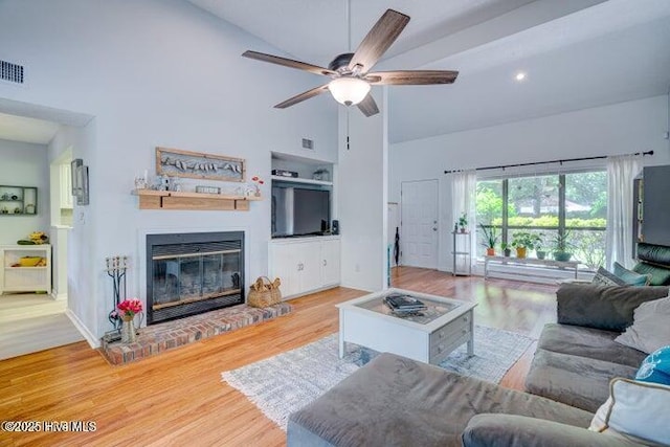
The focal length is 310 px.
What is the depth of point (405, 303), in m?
2.58
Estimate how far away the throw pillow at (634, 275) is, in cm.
244.5
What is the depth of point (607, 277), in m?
2.47
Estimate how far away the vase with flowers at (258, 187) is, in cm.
420.3
